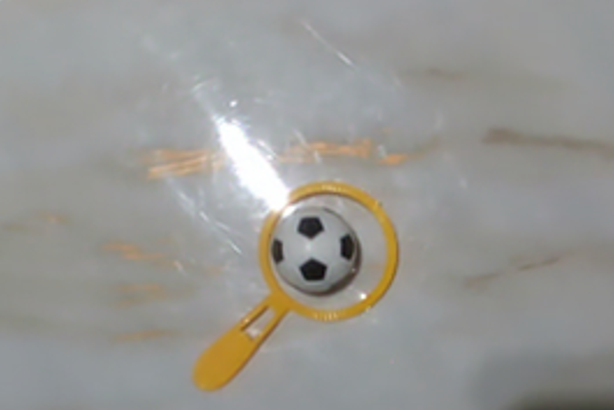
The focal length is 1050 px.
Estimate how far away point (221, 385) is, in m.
0.459
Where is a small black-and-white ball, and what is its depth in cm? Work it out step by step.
Location: (316, 246)
Opposite edges: (315, 207), (315, 293)
Span in pixels = 293 - 207 = 86 px
Real span ~ 3.5 cm
Distance from the camera = focal length * real span / span in pixels = 1050 * 3.5 / 86 = 42.7 cm
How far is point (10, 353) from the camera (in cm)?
45.9
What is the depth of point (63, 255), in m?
0.455
